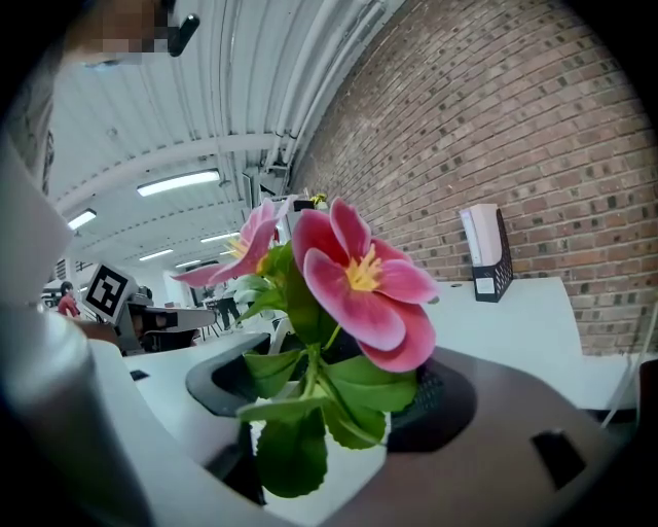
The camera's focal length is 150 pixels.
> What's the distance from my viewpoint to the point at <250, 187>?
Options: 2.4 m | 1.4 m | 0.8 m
2.4 m
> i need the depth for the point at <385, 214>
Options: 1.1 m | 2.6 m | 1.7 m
1.1 m
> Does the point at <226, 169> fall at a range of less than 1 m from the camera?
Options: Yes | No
No
